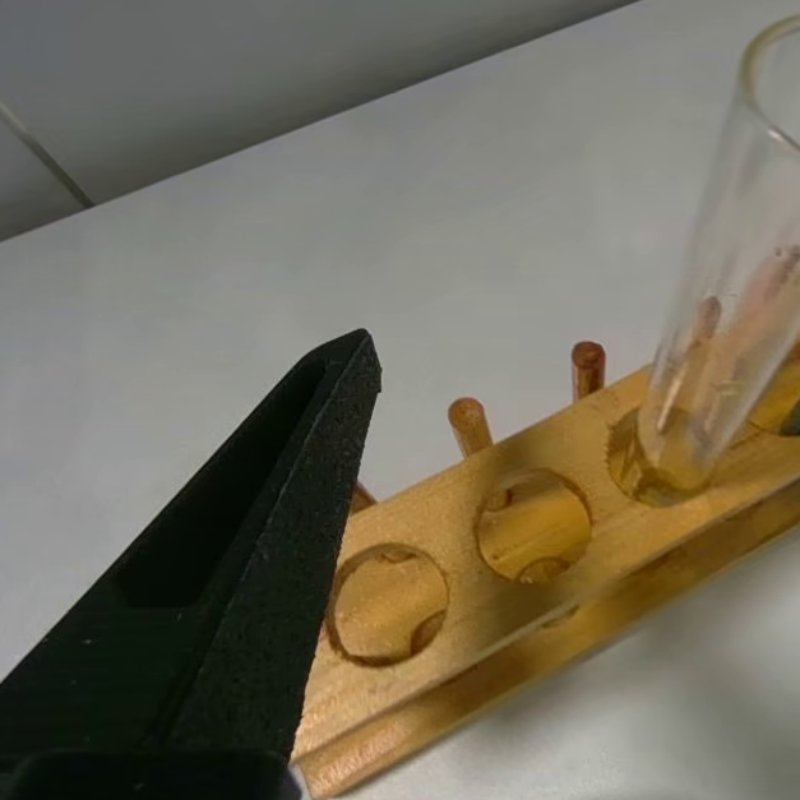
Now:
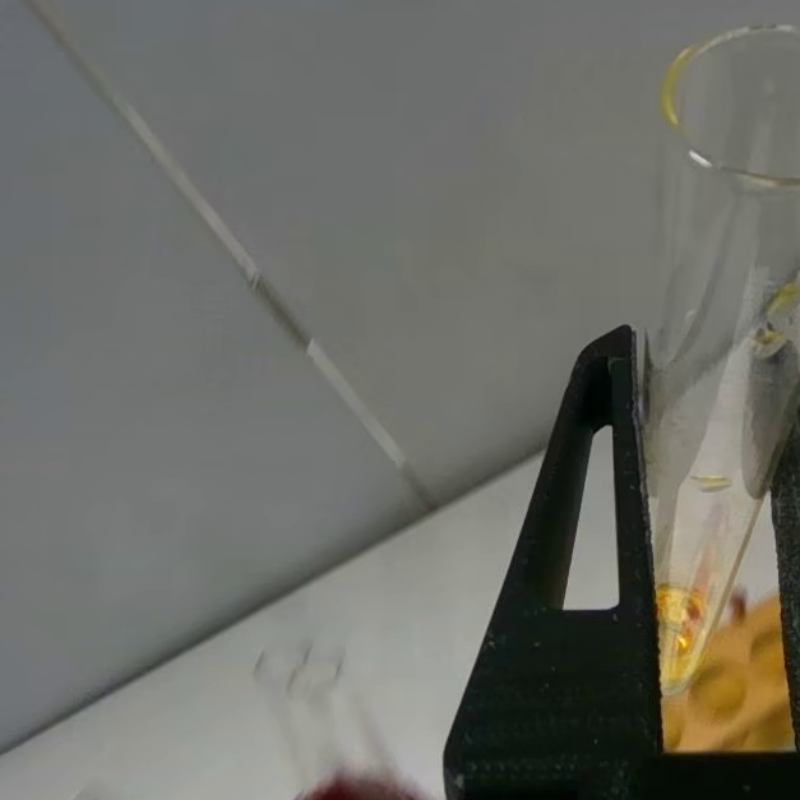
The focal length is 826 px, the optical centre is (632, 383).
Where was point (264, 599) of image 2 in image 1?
out of view
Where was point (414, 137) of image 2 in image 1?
out of view
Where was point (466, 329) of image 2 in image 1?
out of view
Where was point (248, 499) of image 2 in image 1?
out of view
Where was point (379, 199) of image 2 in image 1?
out of view
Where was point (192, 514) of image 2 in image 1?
out of view
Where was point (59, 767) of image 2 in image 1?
out of view
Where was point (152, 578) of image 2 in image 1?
out of view
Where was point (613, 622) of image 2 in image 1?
on the gripper
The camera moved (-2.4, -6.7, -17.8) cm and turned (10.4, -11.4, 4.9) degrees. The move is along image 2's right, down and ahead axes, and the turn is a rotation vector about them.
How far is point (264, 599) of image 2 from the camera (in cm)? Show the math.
Same point in image 1: out of view, so can't triangulate
Depth by eye ≈ 49.9 cm
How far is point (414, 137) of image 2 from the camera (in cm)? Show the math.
Same point in image 1: out of view, so can't triangulate
Depth by eye ≈ 34.7 cm
